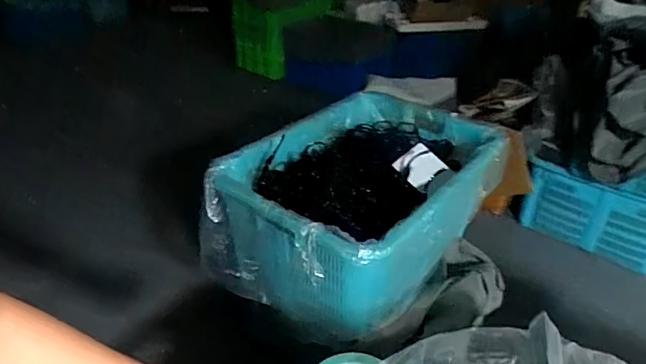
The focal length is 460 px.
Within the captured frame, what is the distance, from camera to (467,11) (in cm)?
222.3

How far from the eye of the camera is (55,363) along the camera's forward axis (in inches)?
14.41

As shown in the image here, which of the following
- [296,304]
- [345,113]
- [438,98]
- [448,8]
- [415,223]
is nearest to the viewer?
[415,223]

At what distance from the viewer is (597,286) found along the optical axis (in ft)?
6.055

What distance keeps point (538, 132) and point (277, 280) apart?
47.23 inches

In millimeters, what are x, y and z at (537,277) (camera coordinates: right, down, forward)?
(899, 401, 1948)

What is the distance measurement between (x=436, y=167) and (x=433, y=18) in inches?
60.04

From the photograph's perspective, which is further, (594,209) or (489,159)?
(594,209)

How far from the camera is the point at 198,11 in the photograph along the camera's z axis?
257.3 centimetres

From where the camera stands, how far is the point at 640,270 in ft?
5.728

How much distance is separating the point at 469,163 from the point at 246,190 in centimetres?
53.0

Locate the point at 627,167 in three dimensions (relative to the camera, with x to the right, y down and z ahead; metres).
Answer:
(0.984, -0.048, 1.499)

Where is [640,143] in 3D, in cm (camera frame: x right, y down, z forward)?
(98.2, -12.0, 143.3)

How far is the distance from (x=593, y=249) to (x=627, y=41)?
77.4 centimetres

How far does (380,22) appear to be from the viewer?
2531 millimetres

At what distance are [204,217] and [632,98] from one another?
130.3 centimetres

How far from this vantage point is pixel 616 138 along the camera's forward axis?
4.756ft

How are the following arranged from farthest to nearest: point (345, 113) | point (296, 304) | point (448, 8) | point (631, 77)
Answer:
1. point (448, 8)
2. point (631, 77)
3. point (345, 113)
4. point (296, 304)

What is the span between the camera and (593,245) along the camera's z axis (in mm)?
1759

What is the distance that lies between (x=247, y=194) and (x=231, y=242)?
0.445ft

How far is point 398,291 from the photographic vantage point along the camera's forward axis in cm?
93.1

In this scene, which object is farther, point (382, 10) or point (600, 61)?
point (382, 10)
